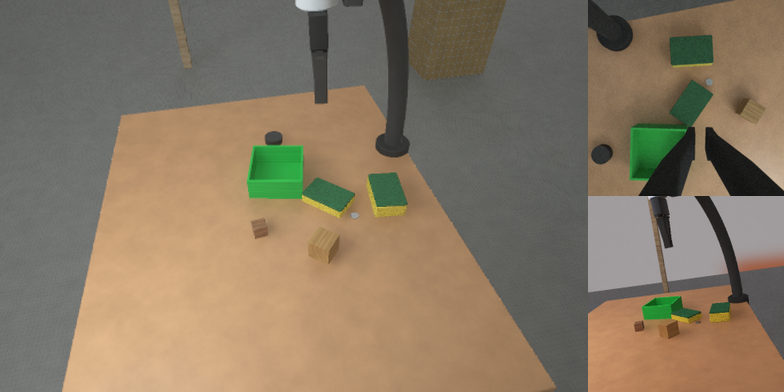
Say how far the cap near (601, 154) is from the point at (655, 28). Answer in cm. They're about 36.7 cm apart.
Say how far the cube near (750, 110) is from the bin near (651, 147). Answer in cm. They're about 28.1 cm apart.
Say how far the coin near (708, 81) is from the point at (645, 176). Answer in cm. They're about 29.3 cm apart.
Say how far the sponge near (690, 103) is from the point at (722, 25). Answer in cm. They're about 22.9 cm apart.
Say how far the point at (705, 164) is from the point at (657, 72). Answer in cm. They're about 28.6 cm apart.
